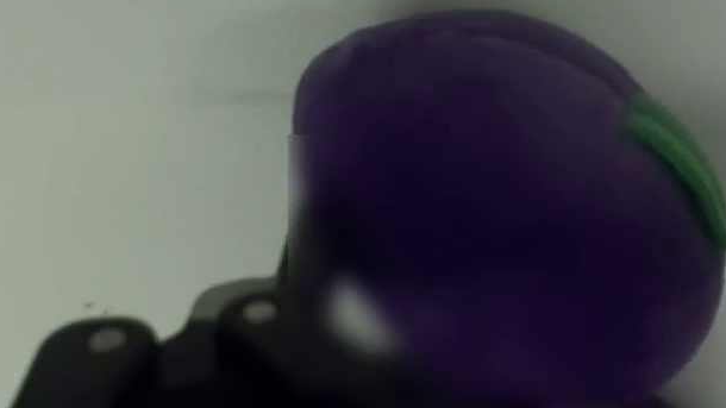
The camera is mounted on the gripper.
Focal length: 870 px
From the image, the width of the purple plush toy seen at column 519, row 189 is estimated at 6 cm.
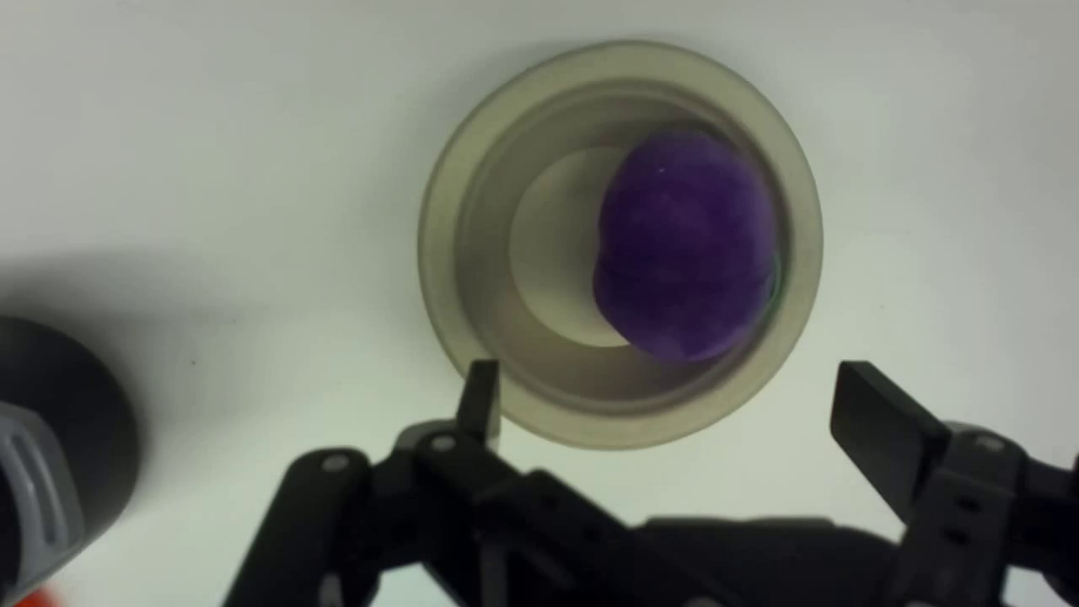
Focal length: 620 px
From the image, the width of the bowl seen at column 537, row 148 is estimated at 16 cm.
